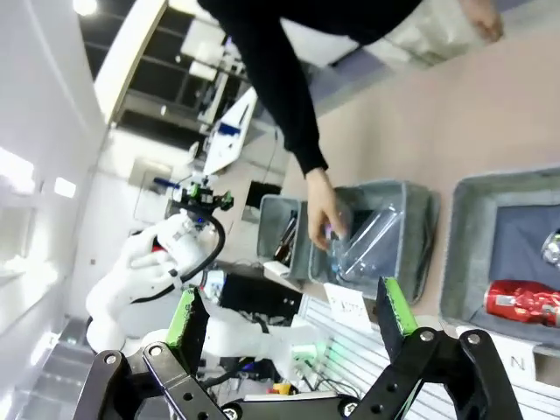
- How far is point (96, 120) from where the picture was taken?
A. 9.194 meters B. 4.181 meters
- B. 4.181 meters
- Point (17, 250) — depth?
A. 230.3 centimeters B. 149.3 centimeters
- A. 230.3 centimeters
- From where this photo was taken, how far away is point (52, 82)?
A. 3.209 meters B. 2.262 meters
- B. 2.262 meters
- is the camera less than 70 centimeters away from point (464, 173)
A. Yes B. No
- A. Yes
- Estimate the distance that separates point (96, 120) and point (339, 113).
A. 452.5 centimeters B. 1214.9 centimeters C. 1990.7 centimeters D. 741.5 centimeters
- A. 452.5 centimeters
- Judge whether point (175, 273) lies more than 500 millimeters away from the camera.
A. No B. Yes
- B. Yes
